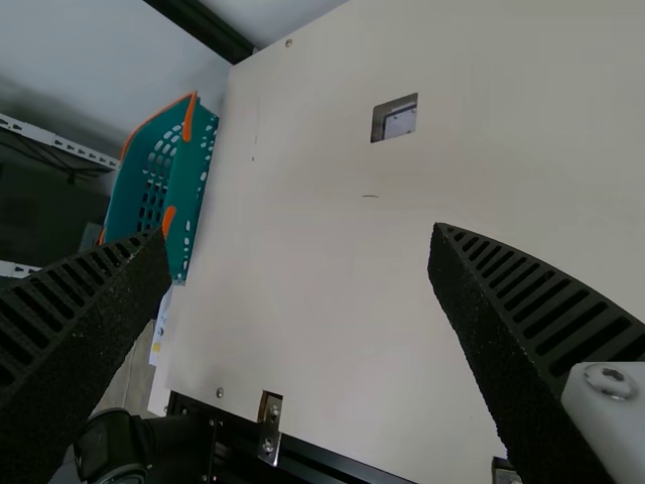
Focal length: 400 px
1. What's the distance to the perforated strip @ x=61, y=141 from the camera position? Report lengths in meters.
1.114 meters
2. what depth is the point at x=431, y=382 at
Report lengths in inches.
14.4 inches
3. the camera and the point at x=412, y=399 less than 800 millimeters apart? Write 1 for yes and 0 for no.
1
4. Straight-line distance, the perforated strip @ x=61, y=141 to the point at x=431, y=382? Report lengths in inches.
47.3 inches
